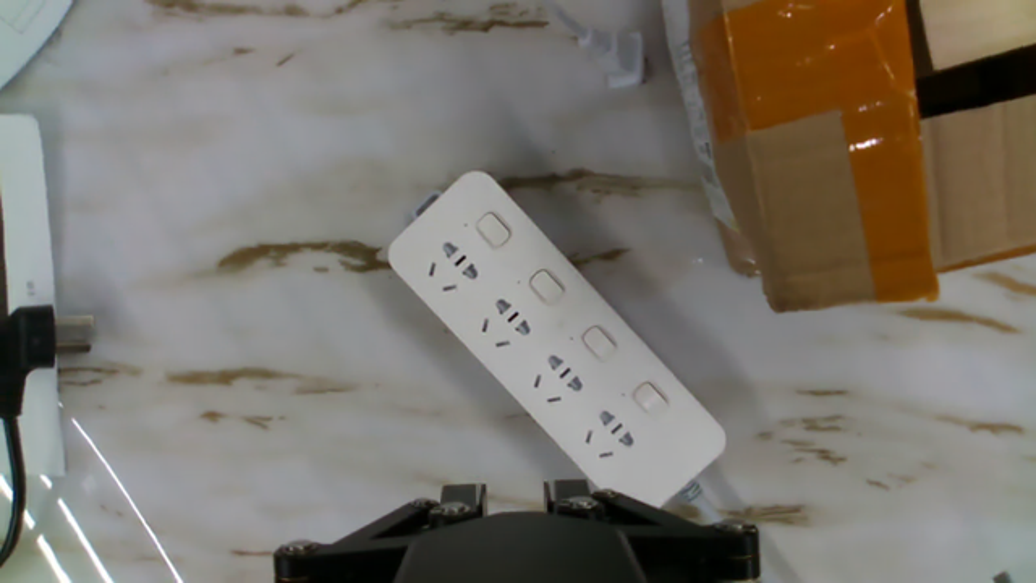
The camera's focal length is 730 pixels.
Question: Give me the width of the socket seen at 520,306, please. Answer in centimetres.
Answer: 7.1 centimetres

